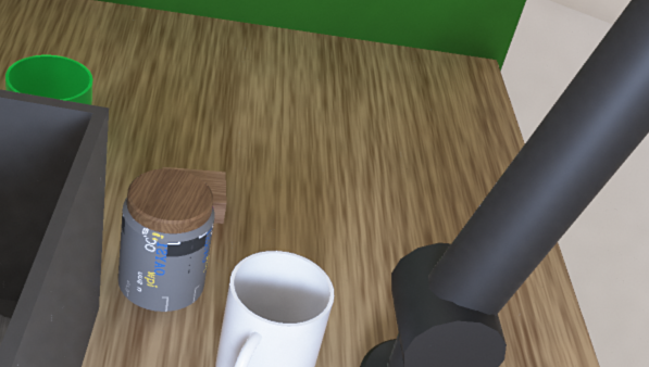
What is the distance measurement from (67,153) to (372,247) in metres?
0.368

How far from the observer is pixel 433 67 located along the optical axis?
1.281 metres

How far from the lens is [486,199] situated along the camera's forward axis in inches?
26.38

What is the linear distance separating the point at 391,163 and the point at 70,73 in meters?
0.379

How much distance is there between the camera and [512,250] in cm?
65.5

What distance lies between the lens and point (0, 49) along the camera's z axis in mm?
1117

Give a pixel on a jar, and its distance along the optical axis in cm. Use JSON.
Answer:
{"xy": [165, 239], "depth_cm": 77.6}

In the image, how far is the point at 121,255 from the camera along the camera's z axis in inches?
32.24

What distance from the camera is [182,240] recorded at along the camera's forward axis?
0.780 meters

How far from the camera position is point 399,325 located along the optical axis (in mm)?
720

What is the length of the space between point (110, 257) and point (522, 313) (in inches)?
16.19

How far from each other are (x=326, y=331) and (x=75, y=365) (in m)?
0.237

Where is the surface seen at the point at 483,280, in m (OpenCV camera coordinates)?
(0.116, 0.071, 0.674)

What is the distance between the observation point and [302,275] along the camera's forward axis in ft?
2.583

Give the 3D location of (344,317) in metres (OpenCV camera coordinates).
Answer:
(0.019, 0.128, 0.875)

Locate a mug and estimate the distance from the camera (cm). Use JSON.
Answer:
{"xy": [265, 341], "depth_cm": 72.6}
